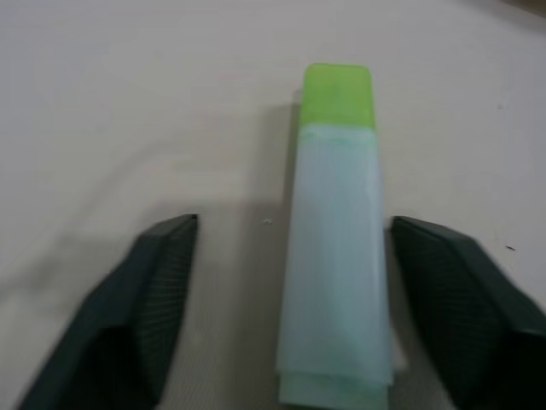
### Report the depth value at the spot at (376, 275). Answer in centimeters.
roughly 8.0 cm

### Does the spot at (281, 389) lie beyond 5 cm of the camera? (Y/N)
Y

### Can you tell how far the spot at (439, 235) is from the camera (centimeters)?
roughly 7.7 cm

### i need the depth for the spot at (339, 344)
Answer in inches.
roughly 2.8 in

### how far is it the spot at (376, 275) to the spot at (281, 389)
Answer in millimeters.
roughly 33 mm

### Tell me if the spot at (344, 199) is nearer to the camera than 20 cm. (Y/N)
Y

